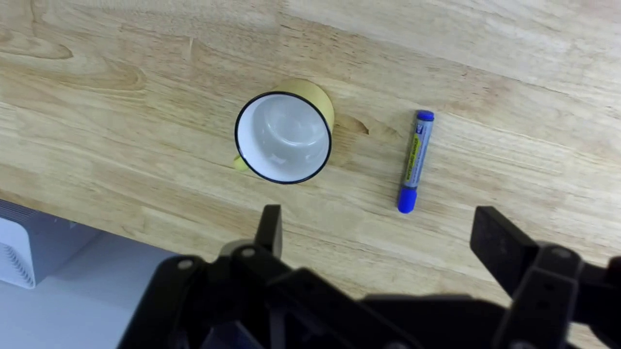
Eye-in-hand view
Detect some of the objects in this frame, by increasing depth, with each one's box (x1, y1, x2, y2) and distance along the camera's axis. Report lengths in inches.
blue marker: [398, 111, 434, 214], 15.2 in
yellow enamel mug: [234, 79, 334, 184], 16.9 in

